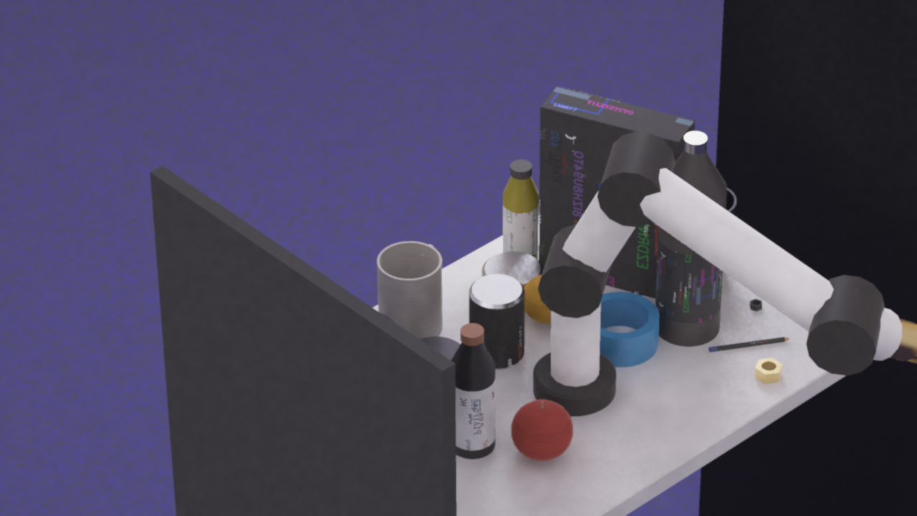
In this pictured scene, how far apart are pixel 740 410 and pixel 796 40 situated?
63.6 cm

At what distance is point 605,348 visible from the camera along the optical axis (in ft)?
14.47

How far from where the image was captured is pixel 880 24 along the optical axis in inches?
179.87

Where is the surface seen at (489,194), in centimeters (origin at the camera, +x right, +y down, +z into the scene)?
(5.8, -11.8, 617.9)

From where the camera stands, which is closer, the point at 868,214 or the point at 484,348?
the point at 484,348

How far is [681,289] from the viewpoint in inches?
173.38

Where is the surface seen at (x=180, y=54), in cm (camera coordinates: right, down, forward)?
(-55.1, -40.2, 656.5)

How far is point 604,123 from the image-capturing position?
173.65 inches

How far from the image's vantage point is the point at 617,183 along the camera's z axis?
13.489 feet

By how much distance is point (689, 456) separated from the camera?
14.029 feet

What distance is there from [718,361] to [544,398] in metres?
0.26

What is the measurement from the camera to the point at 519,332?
4399mm

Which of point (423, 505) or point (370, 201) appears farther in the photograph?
point (370, 201)

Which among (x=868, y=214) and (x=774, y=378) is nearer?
(x=774, y=378)

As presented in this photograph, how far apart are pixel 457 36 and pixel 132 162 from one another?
0.75 metres

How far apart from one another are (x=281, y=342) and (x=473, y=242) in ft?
6.65

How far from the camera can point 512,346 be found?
14.440ft

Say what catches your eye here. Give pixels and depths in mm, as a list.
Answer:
- bottle (521, 211): 4545 mm
- mug (411, 287): 4403 mm
